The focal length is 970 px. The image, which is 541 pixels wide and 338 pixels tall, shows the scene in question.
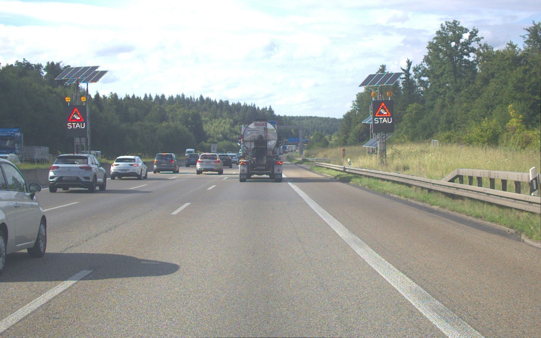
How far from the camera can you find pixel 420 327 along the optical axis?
8.80 meters

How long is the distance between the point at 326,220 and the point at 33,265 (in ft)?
37.8

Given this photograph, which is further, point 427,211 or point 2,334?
point 427,211

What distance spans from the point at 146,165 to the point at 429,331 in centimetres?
4863

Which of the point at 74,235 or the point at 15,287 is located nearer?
the point at 15,287

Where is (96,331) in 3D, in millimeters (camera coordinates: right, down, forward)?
(-1534, 1463, 8583)

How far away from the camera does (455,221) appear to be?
23904 mm

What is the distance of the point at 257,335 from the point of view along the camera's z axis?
27.5 ft

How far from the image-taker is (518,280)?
1231 centimetres

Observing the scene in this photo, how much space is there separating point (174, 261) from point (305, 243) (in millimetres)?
3706

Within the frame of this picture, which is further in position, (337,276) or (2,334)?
(337,276)

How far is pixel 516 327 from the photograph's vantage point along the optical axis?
8.80 metres

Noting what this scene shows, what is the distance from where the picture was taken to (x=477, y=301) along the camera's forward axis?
10.4m

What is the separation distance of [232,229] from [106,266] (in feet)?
22.6

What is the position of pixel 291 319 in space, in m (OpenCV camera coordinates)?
(0.21, 1.47, 9.27)

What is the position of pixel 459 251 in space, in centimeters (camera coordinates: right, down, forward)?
(320, 142, 1617)

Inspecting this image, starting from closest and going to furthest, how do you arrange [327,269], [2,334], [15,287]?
1. [2,334]
2. [15,287]
3. [327,269]

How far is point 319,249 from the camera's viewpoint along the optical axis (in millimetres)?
16368

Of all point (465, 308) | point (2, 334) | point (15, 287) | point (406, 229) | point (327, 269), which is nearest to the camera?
point (2, 334)

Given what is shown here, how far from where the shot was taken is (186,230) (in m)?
20.3

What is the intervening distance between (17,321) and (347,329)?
309 centimetres

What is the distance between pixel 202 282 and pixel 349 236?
23.9 ft

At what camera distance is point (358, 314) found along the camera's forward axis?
31.6 feet
